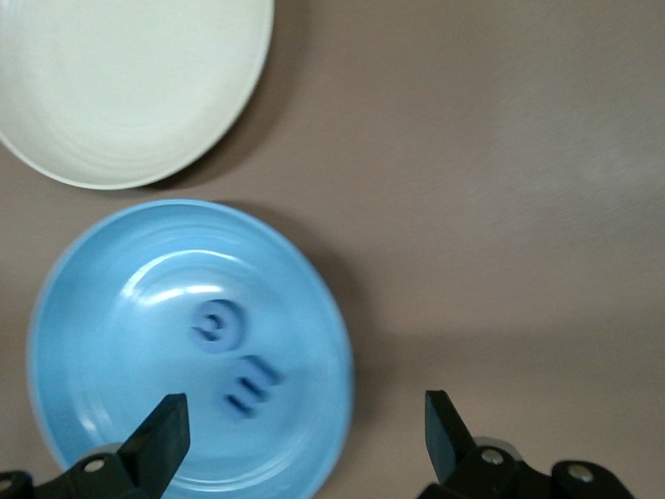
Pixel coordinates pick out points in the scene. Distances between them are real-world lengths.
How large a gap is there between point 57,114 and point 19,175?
52 millimetres

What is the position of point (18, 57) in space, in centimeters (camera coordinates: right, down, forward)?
(-20.7, -12.6, 26.1)

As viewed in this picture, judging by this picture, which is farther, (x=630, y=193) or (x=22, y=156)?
(x=22, y=156)

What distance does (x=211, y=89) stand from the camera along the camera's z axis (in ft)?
0.794

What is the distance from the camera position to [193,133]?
0.243 m

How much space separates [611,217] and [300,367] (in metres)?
0.188

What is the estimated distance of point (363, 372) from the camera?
235 mm

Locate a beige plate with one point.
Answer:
[126,82]

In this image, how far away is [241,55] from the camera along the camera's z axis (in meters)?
0.237

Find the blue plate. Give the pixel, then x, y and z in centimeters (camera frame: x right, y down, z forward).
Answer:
[104, 313], at (-14.8, 4.0, 25.7)

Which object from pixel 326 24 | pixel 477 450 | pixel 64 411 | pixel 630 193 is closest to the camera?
pixel 477 450

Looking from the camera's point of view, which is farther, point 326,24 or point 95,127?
point 95,127

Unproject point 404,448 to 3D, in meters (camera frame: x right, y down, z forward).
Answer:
(0.041, 0.115, 0.233)

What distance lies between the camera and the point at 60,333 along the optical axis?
251 millimetres

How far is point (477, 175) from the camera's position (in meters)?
0.220

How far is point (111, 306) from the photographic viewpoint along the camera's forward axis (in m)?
0.256

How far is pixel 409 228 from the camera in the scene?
22.7 cm

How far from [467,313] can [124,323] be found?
0.212 metres

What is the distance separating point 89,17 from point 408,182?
0.230m
